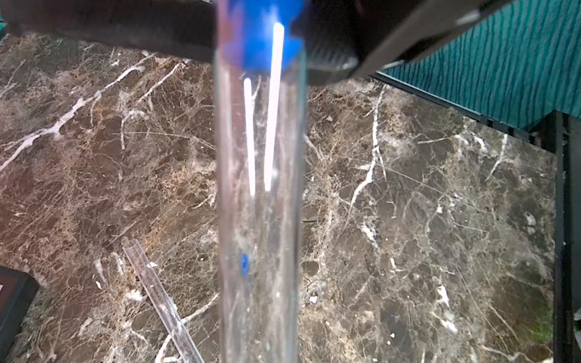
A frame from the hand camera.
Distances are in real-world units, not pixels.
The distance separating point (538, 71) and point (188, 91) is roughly 477 mm.
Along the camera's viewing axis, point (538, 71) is 547 mm out.
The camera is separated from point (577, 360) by 358 mm.
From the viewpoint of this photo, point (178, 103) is 440 mm away.
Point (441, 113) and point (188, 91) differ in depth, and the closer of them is point (188, 91).
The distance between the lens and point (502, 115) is 604 mm.
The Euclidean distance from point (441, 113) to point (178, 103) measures 353 mm.
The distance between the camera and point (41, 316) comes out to 278 mm.
